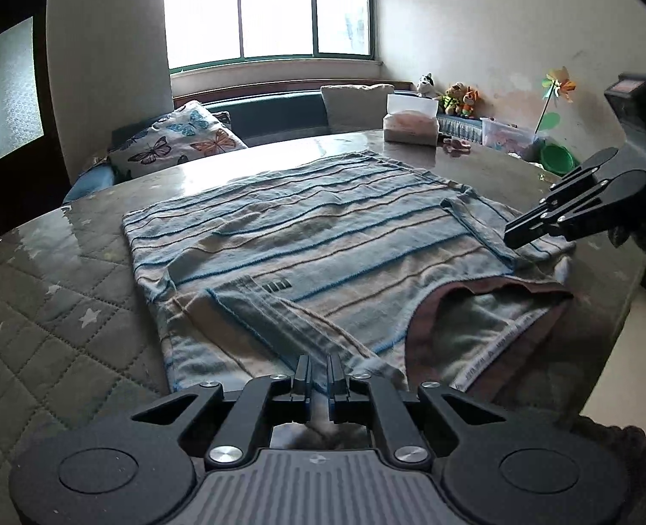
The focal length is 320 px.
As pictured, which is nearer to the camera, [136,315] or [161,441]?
[161,441]

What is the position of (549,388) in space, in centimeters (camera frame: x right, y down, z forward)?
(14.2, 7.5, 15.0)

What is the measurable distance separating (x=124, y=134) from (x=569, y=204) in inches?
82.42

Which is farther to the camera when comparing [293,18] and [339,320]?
[293,18]

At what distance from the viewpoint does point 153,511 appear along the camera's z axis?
35 mm

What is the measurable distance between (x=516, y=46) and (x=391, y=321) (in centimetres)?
241.3

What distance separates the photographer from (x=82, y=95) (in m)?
1.313

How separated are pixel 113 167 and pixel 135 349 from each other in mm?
1580

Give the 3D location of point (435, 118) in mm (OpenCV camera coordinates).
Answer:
(257, -336, 652)

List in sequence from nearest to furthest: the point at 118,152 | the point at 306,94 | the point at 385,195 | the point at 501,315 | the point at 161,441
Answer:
1. the point at 161,441
2. the point at 501,315
3. the point at 385,195
4. the point at 118,152
5. the point at 306,94

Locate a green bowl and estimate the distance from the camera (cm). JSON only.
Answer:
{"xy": [556, 156], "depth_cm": 154.1}

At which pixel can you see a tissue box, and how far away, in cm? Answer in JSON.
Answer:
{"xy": [410, 123], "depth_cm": 64.5}

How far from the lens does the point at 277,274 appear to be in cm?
25.0

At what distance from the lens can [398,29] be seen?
239.2 centimetres

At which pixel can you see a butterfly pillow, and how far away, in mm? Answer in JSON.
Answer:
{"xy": [180, 136], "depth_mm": 1428}

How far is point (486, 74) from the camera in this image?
72.91 inches

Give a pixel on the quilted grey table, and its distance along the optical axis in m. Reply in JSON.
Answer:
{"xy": [60, 285], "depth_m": 0.256}

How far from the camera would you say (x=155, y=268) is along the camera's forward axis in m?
0.251

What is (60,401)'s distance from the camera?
14.4 cm

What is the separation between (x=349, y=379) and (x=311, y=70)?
3.010 m

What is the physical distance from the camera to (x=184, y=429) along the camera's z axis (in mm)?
64
